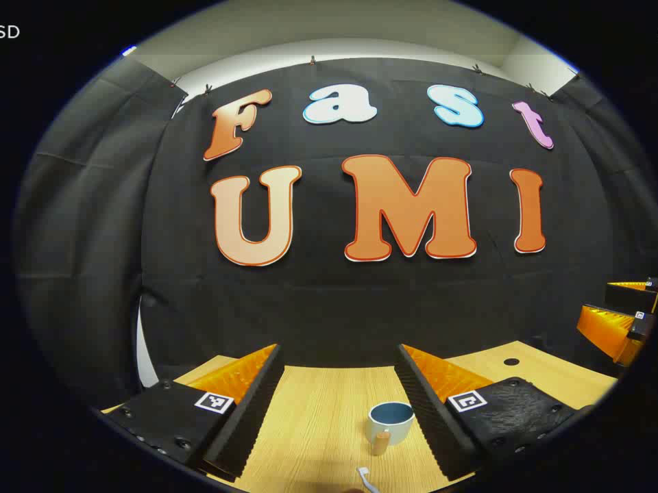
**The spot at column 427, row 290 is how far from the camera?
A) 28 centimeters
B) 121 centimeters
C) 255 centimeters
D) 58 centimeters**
D

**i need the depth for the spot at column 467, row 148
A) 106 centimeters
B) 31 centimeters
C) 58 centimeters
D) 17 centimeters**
C

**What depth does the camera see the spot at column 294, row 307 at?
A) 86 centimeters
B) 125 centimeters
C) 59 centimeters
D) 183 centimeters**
C

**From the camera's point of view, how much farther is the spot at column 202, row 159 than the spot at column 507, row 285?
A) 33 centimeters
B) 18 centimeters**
B

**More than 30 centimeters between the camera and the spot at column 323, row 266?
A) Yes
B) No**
A

